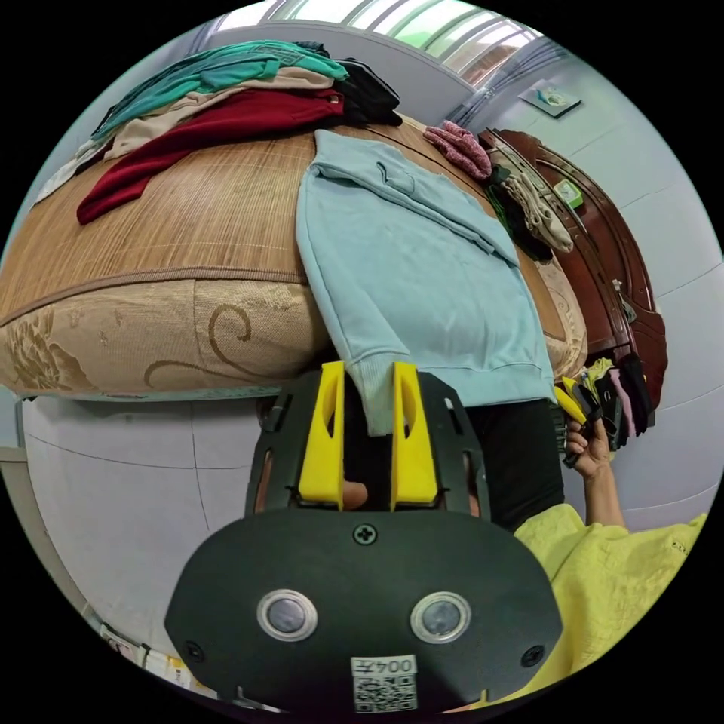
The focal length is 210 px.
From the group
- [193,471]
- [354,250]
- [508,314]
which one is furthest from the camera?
[193,471]

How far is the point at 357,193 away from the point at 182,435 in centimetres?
84.4

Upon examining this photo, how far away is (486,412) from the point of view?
1.222 feet

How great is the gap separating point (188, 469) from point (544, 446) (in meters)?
0.956

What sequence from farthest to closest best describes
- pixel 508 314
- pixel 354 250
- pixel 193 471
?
pixel 193 471
pixel 508 314
pixel 354 250

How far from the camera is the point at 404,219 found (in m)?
0.345

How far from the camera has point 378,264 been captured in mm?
278

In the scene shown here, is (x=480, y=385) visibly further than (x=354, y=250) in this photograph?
Yes

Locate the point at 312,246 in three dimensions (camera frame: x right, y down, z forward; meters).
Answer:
(-0.057, -0.135, 0.211)

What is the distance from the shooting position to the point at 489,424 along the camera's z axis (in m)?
0.357

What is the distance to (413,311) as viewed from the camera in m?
0.285

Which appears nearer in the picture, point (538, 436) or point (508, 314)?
point (538, 436)

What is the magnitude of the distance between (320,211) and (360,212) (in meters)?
0.075

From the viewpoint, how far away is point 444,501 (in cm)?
5.9

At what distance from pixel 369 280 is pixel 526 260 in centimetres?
91.0

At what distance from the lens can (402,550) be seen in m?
0.042

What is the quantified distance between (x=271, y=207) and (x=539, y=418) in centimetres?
55.9

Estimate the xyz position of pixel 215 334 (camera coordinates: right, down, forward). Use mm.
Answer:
(-161, -37, 196)

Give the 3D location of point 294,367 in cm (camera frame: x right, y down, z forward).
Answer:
(-9.5, -0.1, 28.2)

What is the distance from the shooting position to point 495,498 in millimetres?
267

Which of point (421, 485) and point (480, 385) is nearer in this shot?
point (421, 485)

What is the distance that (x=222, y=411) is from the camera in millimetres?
630

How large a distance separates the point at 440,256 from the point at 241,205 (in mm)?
342
